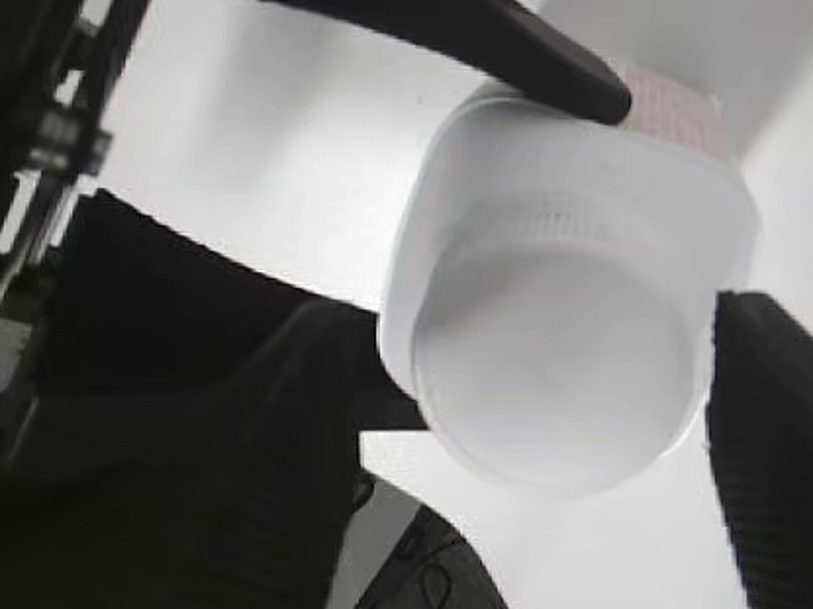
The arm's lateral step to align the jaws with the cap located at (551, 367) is 0.002 m to the right.
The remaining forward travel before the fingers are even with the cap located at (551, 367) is 0.008 m.
